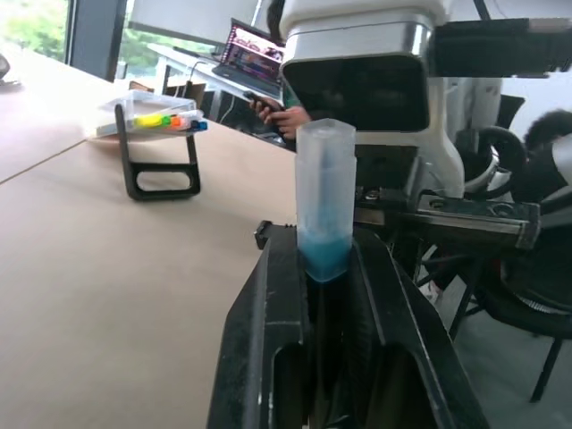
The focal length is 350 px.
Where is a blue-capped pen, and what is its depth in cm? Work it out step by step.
Pixel: (323, 201)
Edges: (325, 120), (325, 281)
Apparent size = 281 − 120 = 161 px
True size ≈ 3.3 cm
Distance from the camera = focal length × true size ÷ apparent size = 350 × 3.3 ÷ 161 = 7.2 cm
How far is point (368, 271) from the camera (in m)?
0.069
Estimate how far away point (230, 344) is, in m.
0.061
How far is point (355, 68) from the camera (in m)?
0.093
